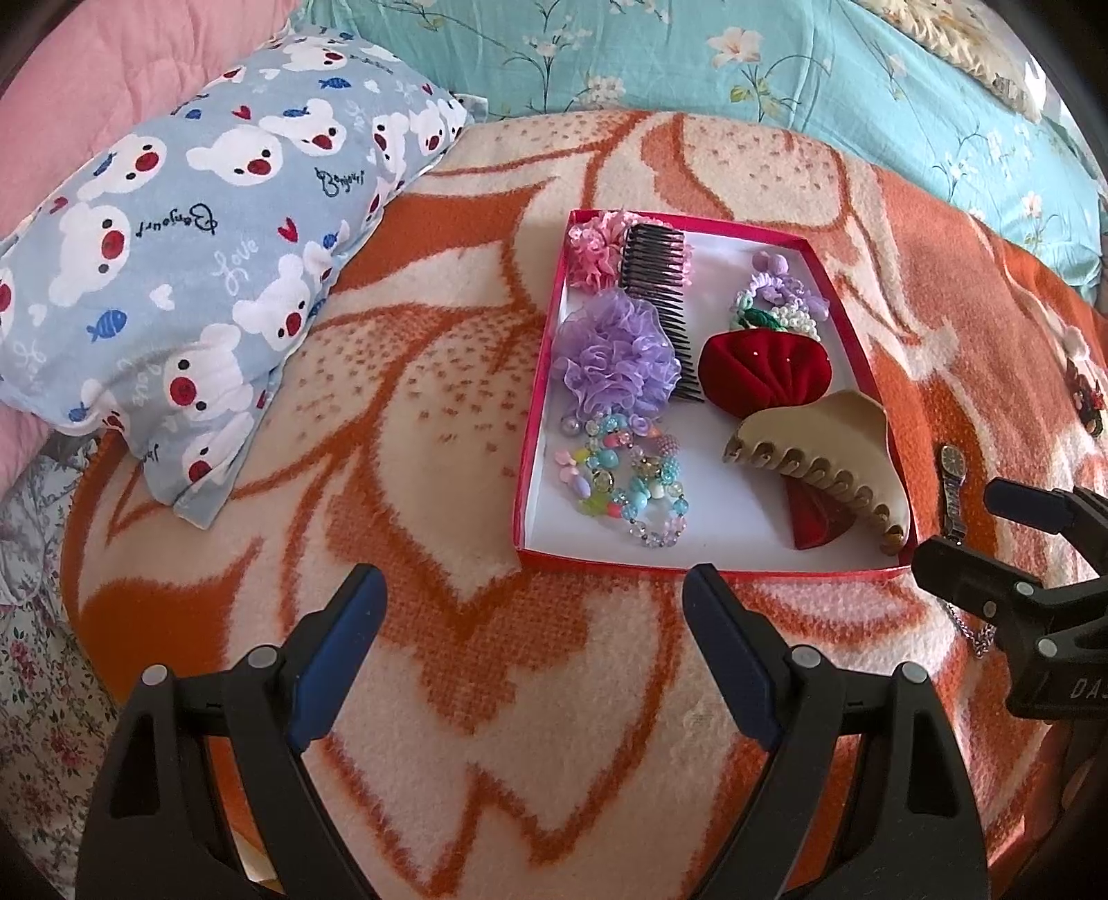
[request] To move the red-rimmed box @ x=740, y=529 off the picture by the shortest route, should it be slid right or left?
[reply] right
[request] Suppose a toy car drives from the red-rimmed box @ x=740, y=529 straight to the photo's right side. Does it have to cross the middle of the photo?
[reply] no
